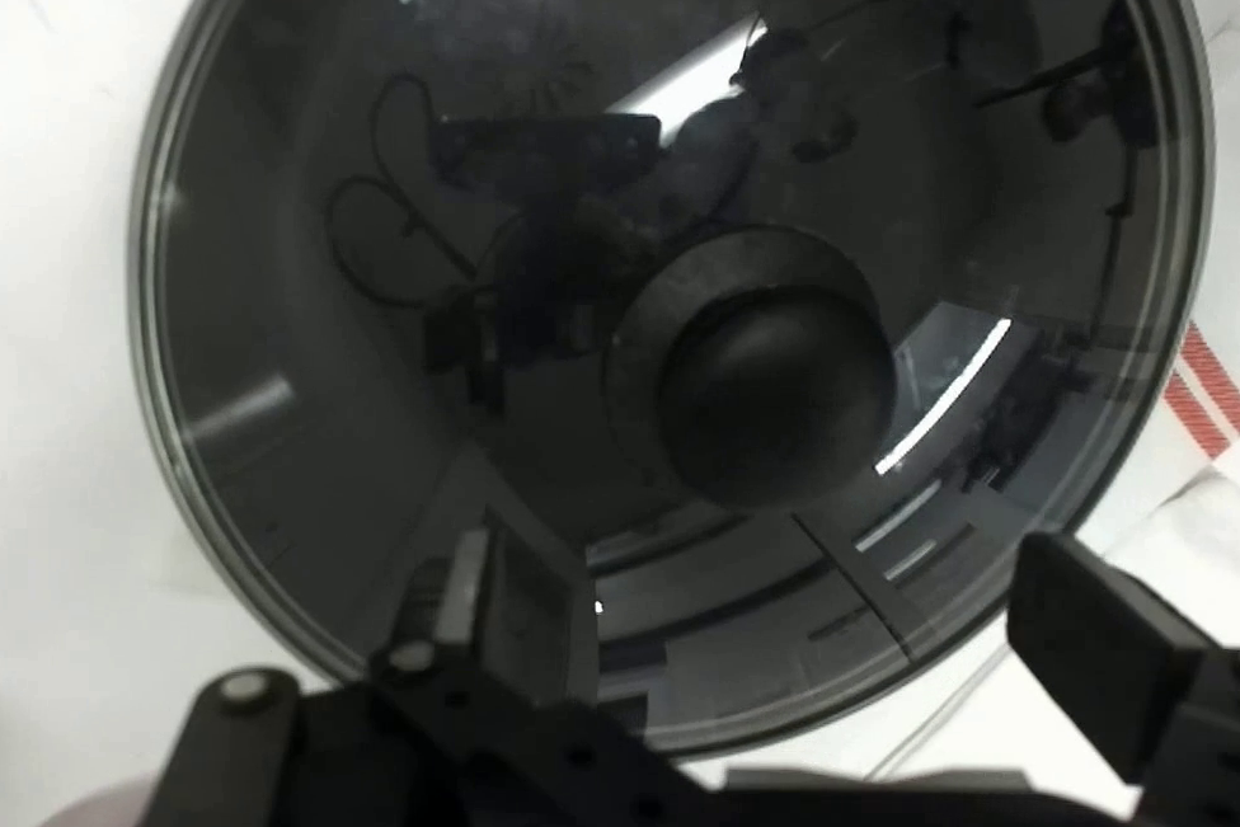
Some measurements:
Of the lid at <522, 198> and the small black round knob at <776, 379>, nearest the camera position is the small black round knob.
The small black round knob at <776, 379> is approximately 5 cm in width.
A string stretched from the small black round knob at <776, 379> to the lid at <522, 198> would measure 14 cm.
